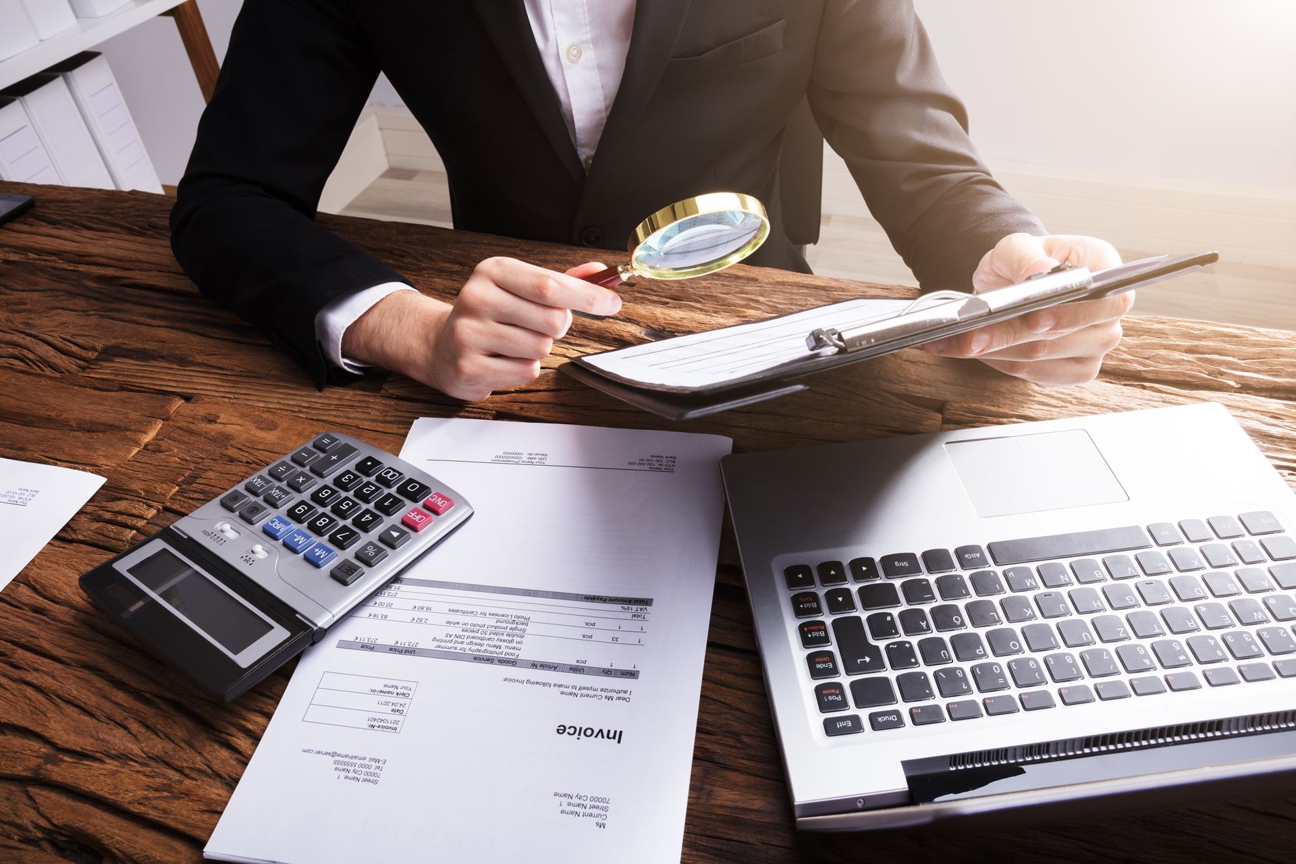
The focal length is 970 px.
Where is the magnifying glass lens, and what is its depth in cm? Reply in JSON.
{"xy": [697, 239], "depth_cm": 62.3}
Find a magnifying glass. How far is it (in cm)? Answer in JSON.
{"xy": [692, 239], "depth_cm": 62.1}
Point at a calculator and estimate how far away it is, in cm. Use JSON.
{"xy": [275, 561], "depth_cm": 52.0}
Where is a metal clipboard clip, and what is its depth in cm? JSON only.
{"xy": [949, 311], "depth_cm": 45.3}
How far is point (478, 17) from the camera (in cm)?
76.2
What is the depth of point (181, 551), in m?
0.524
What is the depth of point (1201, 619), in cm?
44.6
